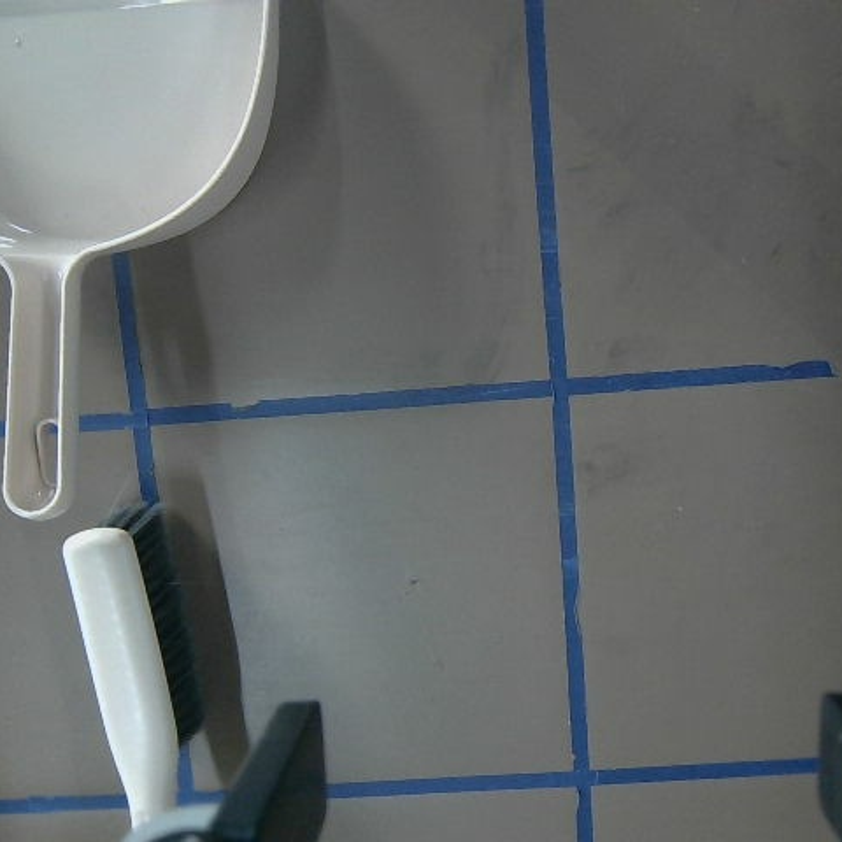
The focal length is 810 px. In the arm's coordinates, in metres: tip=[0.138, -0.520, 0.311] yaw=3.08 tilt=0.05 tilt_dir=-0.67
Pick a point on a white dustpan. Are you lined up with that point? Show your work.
White dustpan: at (100, 106)
Spot straight below the gripper: (550, 485)
Offset right in the picture ≈ -0.247 m
Offset up in the picture ≈ 0.216 m
Picture right, in the arm's axes = (cos(yaw), sin(yaw)) = (cos(3.08), sin(3.08)) = (-0.998, 0.062)
Picture up, in the arm's axes = (-sin(yaw), cos(yaw)) = (-0.062, -0.998)
Move = offset right × picture right + offset up × picture up = -0.247 × (-0.998, 0.062) + 0.216 × (-0.062, -0.998) = (0.233, -0.231) m
New position = tip + move = (0.138, -0.520) + (0.233, -0.231) = (0.371, -0.751) m
Length of the move = √(0.233² + (-0.231)²) = 0.328 m
Lined up (within 0.02 m)? 0.328 ≥ 0.02, so no
